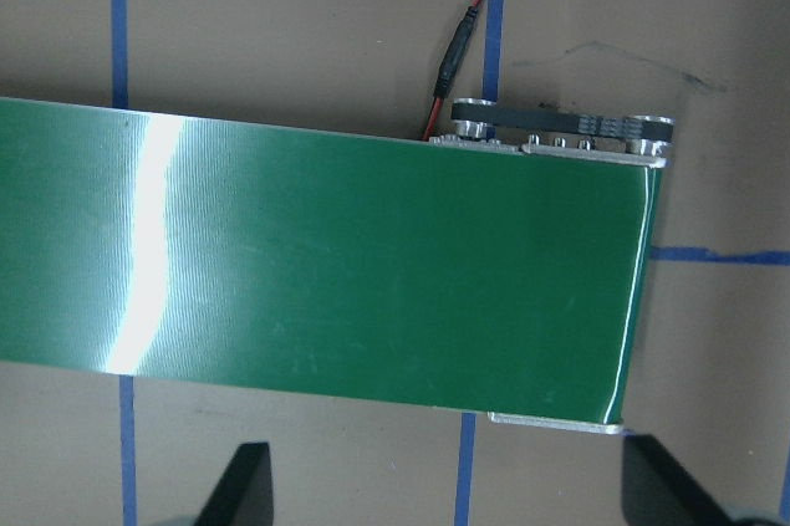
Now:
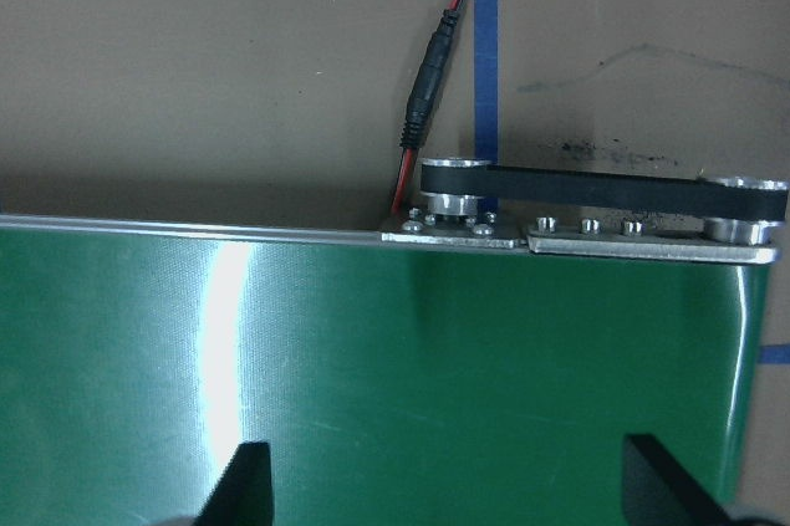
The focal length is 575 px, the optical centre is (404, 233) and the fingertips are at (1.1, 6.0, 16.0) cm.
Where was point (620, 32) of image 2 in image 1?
[579, 33]
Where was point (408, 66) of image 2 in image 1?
[441, 42]
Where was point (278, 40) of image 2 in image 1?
[352, 16]
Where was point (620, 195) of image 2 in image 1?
[578, 125]
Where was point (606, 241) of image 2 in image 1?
[570, 148]
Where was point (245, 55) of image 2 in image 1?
[328, 24]
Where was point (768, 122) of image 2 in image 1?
[667, 97]
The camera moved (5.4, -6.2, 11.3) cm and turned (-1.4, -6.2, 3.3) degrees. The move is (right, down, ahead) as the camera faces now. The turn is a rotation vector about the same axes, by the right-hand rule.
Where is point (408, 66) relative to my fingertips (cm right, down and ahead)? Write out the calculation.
Same point in image 1: (441, 42)
Lens distortion: small
Without the rotation = (441, 42) rotated by (1.4, 6.2, -3.3) degrees = (493, 20)
Parallax in x = 493 - 408 = 85 px
Pixels from centre = 493 - 404 = 89 px
Depth = (focal length * move right - pixels from centre * move ahead) / parallax = (575 * 5.4 - 89 * 11.3) / 85 = (3105 - 1005.7) / 85 = 2099.3 / 85 = 24.7 cm
Right of the camera = (x - centre x) * depth / focal length = (408 - 404) * 24.7 / 575 = 0.2 cm
Down from the camera = (y - centre y) * depth / focal length = (66 - 233) * 24.7 / 575 = -7.2 cm
Offset = (right, down, depth) - fingertips = (0.2, -7.2, 24.7) - (1.1, 6.0, 16.0) = (-0.9, -13.2, 8.7) cm
Between the fingers? no
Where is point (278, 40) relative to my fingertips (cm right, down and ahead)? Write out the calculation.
Same point in image 1: (352, 16)
Lens distortion: small
Without the rotation = (352, 16) rotated by (1.4, 6.2, -3.3) degrees = (401, 3)
Parallax in x = 401 - 278 = 123 px
Pixels from centre = 401 - 404 = -3 px
Depth = (focal length * move right - pixels from centre * move ahead) / parallax = (575 * 5.4 - (-3) * 11.3) / 123 = (3105 - (-33.9)) / 123 = 3138.9 / 123 = 25.5 cm
Right of the camera = (x - centre x) * depth / focal length = (278 - 404) * 25.5 / 575 = -5.6 cm
Down from the camera = (y - centre y) * depth / focal length = (40 - 233) * 25.5 / 575 = -8.6 cm
Offset = (right, down, depth) - fingertips = (-5.6, -8.6, 25.5) - (1.1, 6.0, 16.0) = (-6.7, -14.6, 9.5) cm
Between the fingers? no
